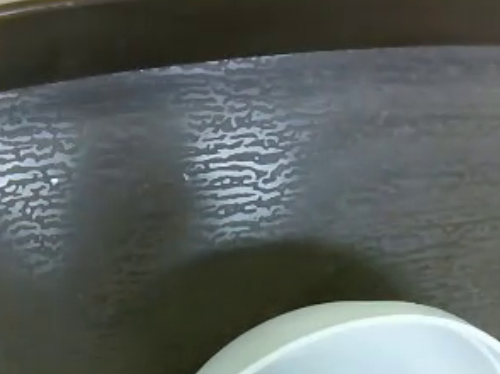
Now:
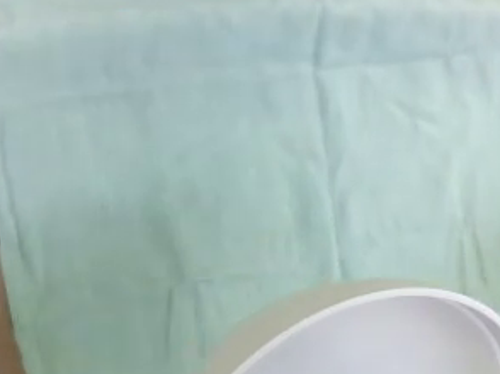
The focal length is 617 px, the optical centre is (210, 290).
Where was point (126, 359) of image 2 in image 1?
out of view
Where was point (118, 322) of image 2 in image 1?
out of view
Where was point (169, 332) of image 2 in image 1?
out of view
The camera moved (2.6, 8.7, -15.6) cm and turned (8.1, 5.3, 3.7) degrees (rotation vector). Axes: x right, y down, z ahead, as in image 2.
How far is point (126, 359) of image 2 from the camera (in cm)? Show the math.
Match in image 1: out of view, so can't triangulate
Depth by eye ≈ 34.2 cm
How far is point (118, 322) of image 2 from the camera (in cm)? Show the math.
Match in image 1: out of view, so can't triangulate
Depth by eye ≈ 33.7 cm
